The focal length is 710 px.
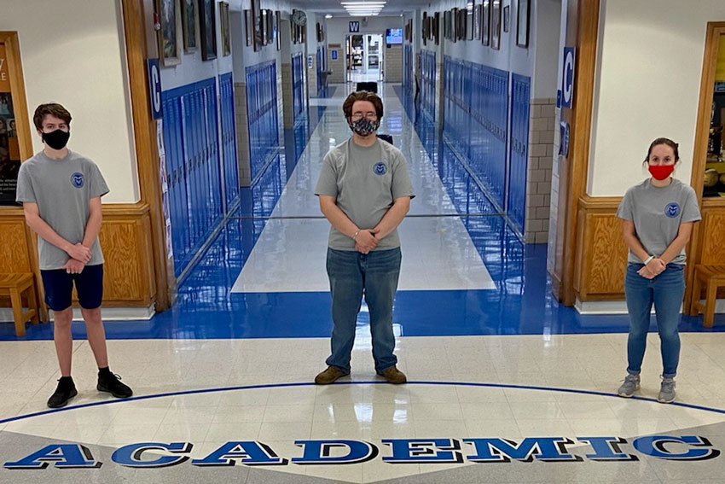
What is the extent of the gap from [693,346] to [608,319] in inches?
25.6

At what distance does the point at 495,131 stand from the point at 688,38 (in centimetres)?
423

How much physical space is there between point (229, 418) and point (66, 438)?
2.65 ft

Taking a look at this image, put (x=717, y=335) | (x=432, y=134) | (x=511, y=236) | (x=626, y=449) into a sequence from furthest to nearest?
1. (x=432, y=134)
2. (x=511, y=236)
3. (x=717, y=335)
4. (x=626, y=449)

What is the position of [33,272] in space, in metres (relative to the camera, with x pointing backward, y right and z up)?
(-5.21, -2.40, -0.22)

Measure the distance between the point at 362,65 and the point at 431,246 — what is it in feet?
100

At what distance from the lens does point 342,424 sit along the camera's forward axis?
371 centimetres

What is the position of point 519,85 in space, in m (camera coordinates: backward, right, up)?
(-7.55, 1.67, 1.65)

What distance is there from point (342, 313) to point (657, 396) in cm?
181

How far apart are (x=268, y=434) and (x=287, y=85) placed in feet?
44.6

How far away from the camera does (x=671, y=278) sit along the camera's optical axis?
364 cm

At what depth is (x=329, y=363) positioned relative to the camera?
4230 millimetres

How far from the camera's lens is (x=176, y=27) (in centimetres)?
613

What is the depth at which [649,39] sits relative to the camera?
191 inches

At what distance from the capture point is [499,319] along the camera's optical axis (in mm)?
5227

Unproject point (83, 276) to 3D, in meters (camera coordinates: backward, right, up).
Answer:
(-3.78, -1.48, -0.19)

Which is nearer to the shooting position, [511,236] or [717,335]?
[717,335]

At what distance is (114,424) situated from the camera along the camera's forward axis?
147 inches

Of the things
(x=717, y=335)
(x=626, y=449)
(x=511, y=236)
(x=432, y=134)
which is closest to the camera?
(x=626, y=449)

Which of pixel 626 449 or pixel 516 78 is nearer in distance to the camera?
pixel 626 449

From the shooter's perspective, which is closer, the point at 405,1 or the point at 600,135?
the point at 600,135

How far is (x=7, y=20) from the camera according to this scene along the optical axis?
482 cm

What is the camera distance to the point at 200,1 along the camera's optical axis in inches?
278
